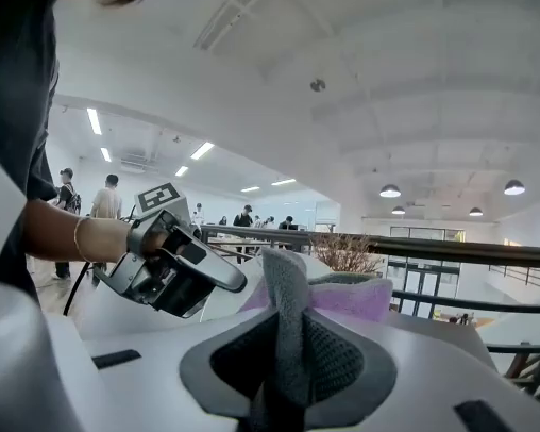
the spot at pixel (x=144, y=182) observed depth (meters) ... 6.2
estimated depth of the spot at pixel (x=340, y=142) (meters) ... 4.0
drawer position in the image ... not in the image
